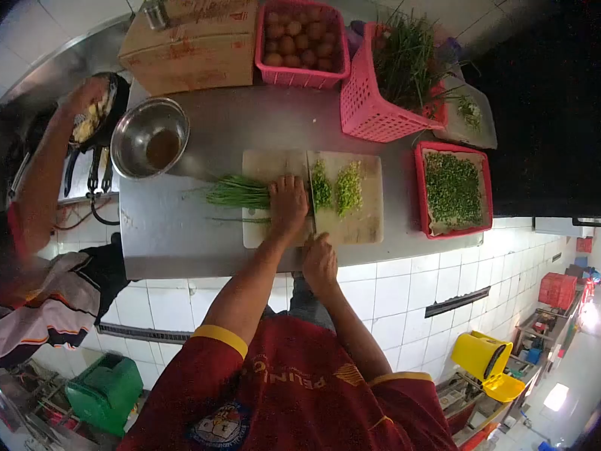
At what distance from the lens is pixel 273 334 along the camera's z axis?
0.381 meters

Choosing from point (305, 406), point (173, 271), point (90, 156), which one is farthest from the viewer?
point (90, 156)

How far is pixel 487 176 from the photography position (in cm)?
62.3

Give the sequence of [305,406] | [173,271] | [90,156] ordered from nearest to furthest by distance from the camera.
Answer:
[305,406]
[173,271]
[90,156]

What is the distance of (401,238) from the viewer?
1.993ft

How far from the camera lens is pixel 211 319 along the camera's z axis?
0.992ft

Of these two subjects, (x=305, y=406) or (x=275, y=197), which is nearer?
(x=305, y=406)

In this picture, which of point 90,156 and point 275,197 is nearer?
point 275,197

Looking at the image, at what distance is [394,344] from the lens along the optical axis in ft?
5.090

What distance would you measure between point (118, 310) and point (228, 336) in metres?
1.496

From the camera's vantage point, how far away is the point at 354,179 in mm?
559

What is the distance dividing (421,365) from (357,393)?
2035mm

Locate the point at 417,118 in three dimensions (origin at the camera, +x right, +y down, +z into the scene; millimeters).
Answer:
(224, -202, 362)

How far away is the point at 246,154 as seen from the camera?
52.2 cm

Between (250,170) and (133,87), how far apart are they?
0.452m

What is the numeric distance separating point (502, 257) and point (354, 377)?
2.794 m

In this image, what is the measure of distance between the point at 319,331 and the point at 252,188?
34.0 cm

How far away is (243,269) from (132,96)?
572mm

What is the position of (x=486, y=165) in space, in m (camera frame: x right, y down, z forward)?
(0.676, -0.221, 0.611)

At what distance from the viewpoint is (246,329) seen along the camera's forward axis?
318mm

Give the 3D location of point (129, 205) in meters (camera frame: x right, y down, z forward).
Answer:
(-0.423, -0.052, 0.457)

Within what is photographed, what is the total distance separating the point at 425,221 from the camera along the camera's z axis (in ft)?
1.901
